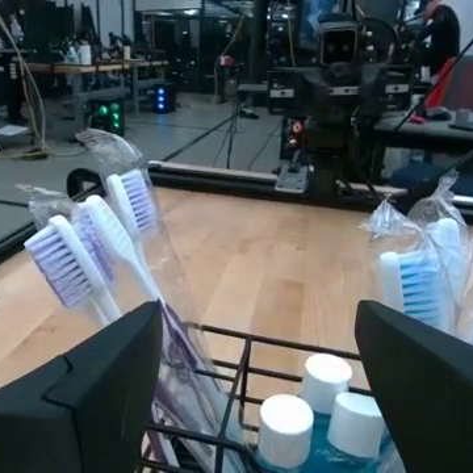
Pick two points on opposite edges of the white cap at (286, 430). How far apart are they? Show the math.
Real size ~ 2.0 cm
Endpoints: (260, 429), (310, 432)
Size in pixels = sqrt((310 - 260)**2 + (432 - 429)**2) = 50 px
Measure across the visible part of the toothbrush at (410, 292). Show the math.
Real size ~ 2.4 cm
Endpoints: (383, 295), (450, 290)
Size in pixels = sqrt((450 - 383)**2 + (295 - 290)**2) = 67 px
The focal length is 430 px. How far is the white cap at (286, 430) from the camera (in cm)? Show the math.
Distance from the camera = focal length * real size / size in pixels = 430 * 2.0 / 50 = 17.2 cm
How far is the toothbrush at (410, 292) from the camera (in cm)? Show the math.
Distance from the camera = focal length * real size / size in pixels = 430 * 2.4 / 67 = 15.4 cm
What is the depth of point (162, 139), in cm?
497.2
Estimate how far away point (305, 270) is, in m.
0.52
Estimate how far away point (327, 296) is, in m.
0.47
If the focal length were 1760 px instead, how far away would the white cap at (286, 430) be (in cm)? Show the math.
Distance from the camera = focal length * real size / size in pixels = 1760 * 2.0 / 50 = 70.4 cm
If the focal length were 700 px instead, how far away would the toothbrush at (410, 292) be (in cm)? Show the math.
Distance from the camera = focal length * real size / size in pixels = 700 * 2.4 / 67 = 25.1 cm
